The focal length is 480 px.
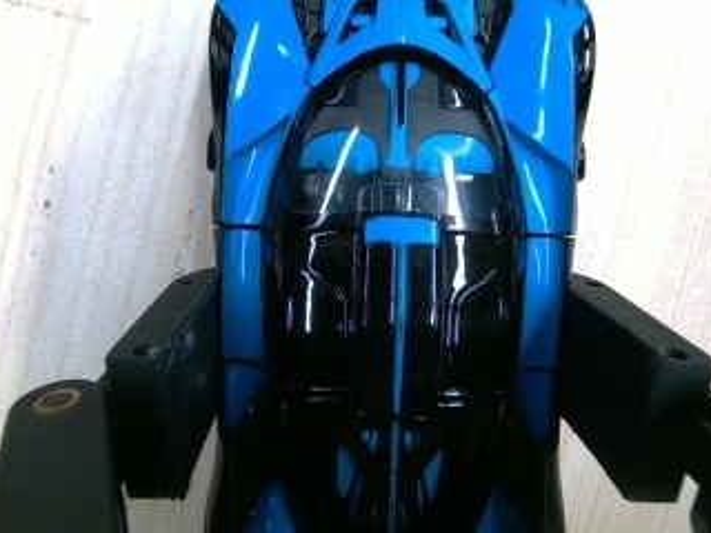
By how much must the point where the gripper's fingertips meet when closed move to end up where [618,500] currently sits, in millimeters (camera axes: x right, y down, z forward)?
(58, 49, 4)

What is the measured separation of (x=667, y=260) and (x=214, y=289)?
0.102 meters

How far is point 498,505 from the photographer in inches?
3.10

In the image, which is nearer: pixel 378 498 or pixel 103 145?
pixel 378 498

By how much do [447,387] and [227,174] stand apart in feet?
0.158

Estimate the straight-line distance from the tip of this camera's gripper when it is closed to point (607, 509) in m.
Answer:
0.076

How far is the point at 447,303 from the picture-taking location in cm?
7.4

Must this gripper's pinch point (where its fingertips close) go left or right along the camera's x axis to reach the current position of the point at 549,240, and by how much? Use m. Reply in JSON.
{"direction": "right", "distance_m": 0.025}

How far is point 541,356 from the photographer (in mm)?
78

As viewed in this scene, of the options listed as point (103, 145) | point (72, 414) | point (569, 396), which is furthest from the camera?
point (103, 145)

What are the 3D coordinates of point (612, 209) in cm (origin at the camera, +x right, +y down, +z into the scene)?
(5.9, -1.3, 11.2)

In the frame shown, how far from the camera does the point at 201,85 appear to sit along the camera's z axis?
108 mm

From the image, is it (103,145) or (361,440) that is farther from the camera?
(103,145)

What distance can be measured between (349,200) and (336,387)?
0.095ft

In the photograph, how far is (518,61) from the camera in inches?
3.00

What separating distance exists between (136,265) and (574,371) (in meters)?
0.094

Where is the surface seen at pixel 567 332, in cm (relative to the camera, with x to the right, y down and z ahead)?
(3.5, 1.1, 8.1)

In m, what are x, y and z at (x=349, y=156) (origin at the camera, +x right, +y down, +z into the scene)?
(-0.001, -0.017, 0.076)

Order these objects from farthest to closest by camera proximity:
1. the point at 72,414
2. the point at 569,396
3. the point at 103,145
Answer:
1. the point at 103,145
2. the point at 569,396
3. the point at 72,414

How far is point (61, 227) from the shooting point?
109mm

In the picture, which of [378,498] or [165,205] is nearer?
[378,498]

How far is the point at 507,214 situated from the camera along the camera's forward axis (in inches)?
3.01

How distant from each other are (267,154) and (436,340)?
0.039 meters

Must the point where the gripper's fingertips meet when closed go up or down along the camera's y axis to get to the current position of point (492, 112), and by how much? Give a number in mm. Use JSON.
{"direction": "up", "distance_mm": 32}

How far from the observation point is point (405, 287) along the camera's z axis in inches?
2.79

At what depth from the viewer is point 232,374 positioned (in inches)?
3.07

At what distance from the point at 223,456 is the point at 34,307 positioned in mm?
66
